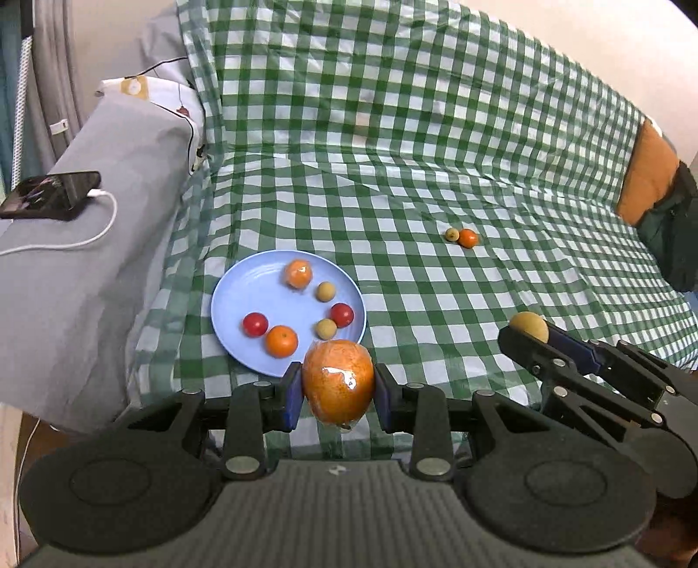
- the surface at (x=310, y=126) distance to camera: 66.8 cm
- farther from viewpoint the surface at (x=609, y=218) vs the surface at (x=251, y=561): The surface at (x=609, y=218)
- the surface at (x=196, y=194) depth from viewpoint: 50.7 cm
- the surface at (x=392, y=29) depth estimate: 53.2 cm
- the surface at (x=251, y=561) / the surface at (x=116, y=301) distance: 35.5 cm
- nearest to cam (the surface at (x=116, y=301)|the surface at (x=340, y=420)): The surface at (x=340, y=420)
